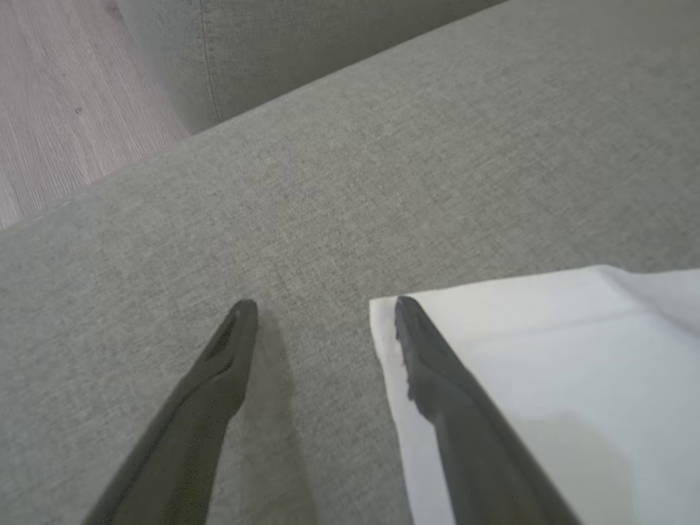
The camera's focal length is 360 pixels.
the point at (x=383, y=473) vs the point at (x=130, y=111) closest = point at (x=383, y=473)
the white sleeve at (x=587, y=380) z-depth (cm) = 10
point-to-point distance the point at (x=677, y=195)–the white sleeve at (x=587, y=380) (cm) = 7
